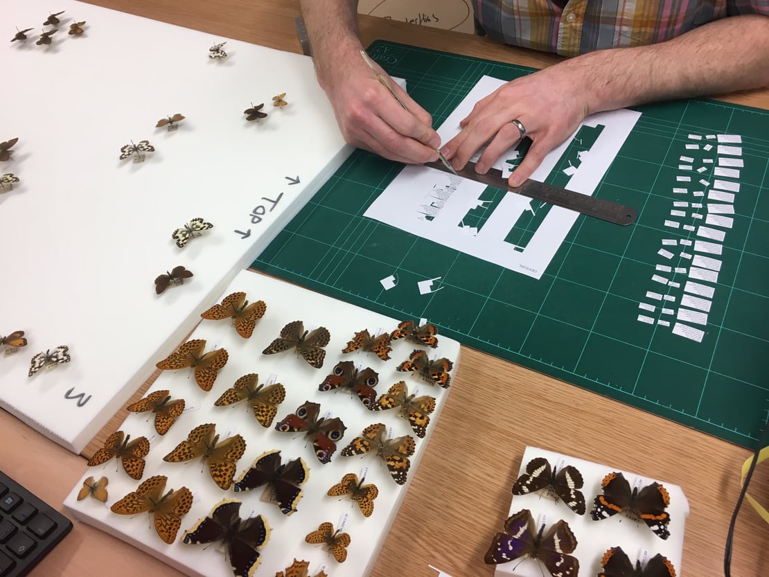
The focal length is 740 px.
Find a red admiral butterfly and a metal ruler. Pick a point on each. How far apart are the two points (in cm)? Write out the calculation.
Red admiral butterfly: pixel (634, 502), depth ≈ 60.5 cm
Metal ruler: pixel (549, 194), depth ≈ 84.8 cm
Offset in the image plane ≈ 28.3 cm
Depth offset = 84.8 − 60.5 = 24.3 cm
Total distance = √(offset in the image plane² + depth offset²) = √(28.3² + 24.3²) = 37.3 cm
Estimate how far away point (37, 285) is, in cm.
81.9
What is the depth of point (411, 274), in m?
0.80
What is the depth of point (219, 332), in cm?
76.0
